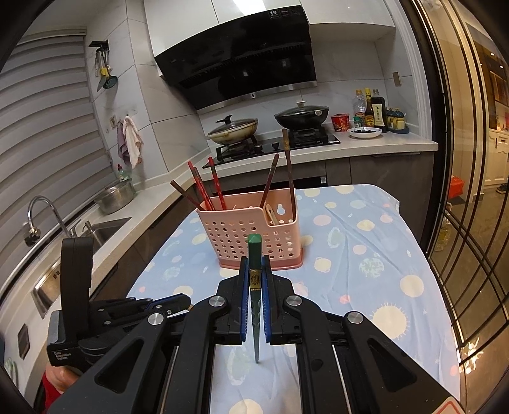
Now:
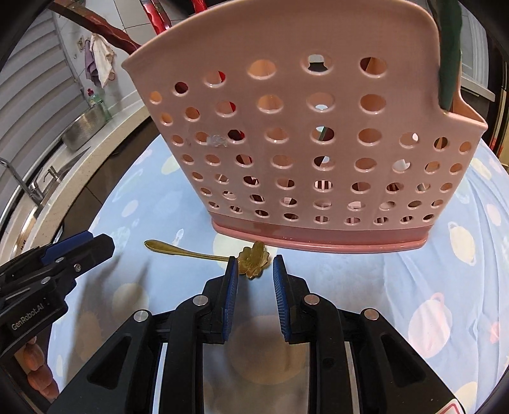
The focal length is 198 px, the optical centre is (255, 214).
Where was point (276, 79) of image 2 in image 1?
[234, 225]
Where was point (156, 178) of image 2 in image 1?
[190, 245]
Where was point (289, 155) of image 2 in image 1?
[239, 240]
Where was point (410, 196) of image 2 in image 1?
[276, 248]
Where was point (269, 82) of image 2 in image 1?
[233, 225]
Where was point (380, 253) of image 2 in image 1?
[278, 270]
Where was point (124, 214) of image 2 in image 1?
[173, 261]
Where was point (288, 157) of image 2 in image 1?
[239, 240]
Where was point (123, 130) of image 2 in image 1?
[157, 211]
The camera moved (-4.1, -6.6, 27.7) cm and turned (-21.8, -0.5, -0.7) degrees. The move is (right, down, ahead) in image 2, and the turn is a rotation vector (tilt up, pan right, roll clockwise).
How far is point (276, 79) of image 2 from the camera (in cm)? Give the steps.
Same point in image 1: (234, 225)
Lens distortion: too large to triangulate
Depth ≈ 5.6 cm
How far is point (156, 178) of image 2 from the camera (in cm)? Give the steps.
Same point in image 1: (190, 245)
Lens distortion: too large to triangulate
Depth ≈ 24.9 cm
